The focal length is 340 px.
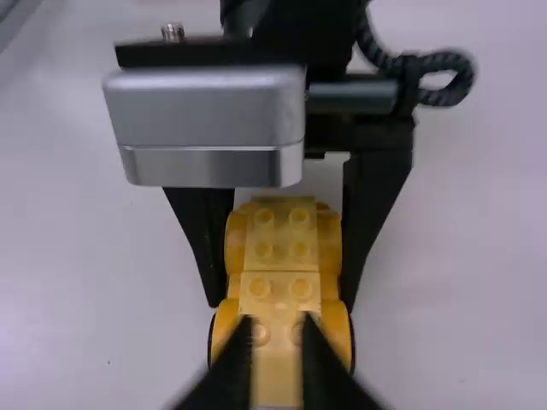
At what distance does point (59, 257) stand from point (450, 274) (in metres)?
0.22

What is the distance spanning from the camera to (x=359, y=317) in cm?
16.6

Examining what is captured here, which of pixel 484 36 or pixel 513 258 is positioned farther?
pixel 484 36

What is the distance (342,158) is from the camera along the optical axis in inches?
8.82

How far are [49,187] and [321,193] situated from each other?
18.4cm

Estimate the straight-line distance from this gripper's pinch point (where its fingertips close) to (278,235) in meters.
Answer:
0.06

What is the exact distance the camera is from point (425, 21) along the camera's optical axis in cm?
30.9

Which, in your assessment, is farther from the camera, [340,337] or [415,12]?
[415,12]

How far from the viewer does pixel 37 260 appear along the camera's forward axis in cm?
19.6

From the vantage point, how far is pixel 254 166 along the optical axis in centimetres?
7.7

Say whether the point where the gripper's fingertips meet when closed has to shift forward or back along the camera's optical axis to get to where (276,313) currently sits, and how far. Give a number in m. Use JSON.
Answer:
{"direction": "forward", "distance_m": 0.034}

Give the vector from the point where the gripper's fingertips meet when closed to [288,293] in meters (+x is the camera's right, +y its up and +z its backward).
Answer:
(0.005, 0.001, -0.038)

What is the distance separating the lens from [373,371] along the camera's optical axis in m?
0.15

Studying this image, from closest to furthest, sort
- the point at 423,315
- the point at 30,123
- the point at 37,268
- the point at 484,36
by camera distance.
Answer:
1. the point at 423,315
2. the point at 37,268
3. the point at 30,123
4. the point at 484,36

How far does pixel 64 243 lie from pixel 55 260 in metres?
0.01

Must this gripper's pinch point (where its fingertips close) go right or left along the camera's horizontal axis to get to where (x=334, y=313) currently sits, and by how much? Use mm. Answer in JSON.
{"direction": "right", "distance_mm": 24}

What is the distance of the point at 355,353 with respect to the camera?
156 millimetres

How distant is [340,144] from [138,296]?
133mm

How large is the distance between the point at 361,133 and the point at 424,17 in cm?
27.4

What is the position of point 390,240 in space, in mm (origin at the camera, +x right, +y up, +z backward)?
(65, -18, -188)

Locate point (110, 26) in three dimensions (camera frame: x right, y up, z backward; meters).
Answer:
(-0.170, 0.190, -0.345)

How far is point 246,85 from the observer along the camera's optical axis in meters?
0.07

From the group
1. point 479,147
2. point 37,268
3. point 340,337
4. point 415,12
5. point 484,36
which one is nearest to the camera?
point 340,337

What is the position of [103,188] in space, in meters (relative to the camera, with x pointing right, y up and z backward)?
(-0.114, 0.014, -0.223)

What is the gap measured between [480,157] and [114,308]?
0.24 metres

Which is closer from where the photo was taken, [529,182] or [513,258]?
[513,258]

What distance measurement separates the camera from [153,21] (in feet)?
1.13
